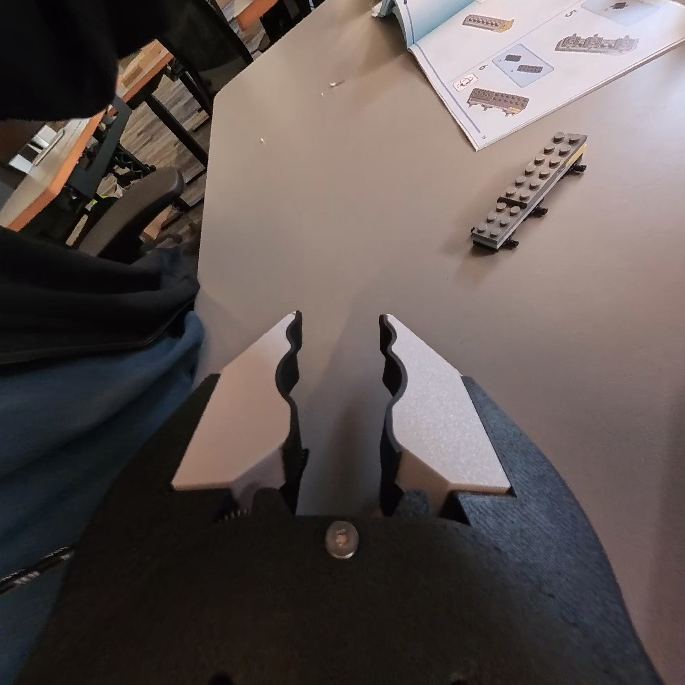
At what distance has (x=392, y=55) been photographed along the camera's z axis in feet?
1.012

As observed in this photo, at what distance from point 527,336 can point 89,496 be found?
26.4 centimetres

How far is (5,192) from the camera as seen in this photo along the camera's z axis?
5.650ft

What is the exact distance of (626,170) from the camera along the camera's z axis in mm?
152

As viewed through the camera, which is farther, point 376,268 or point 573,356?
point 376,268

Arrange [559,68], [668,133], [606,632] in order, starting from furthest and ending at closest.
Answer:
[559,68], [668,133], [606,632]

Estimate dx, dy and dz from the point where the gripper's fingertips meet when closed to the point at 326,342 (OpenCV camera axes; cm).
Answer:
(-1.0, 1.5, 4.3)

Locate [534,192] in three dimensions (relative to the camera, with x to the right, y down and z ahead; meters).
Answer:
(0.103, -0.080, 0.154)

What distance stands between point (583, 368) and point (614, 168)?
0.116 meters

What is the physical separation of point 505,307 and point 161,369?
0.235 m

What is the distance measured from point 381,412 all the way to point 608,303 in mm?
118

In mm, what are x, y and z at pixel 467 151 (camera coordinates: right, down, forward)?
(90, -137, 207)

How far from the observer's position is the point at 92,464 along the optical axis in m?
0.178

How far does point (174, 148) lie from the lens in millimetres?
3250

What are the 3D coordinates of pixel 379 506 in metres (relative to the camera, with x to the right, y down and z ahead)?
(0.018, 0.080, 0.141)

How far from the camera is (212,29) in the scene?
1076 millimetres

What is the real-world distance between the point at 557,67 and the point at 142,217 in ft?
1.542

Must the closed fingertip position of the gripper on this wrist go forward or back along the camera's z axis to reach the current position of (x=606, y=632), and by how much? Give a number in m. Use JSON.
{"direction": "back", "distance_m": 0.109}

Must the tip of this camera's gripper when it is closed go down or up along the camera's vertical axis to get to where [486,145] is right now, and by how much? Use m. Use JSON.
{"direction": "up", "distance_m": 0.123}

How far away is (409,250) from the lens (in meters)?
0.196

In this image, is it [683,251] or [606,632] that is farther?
[683,251]

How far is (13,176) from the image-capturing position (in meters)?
1.739

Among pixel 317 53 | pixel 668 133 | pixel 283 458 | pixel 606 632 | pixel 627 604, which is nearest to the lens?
pixel 606 632

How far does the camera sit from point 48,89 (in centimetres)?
7.1

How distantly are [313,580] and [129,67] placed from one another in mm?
3442

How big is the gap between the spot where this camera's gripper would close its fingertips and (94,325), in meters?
0.205
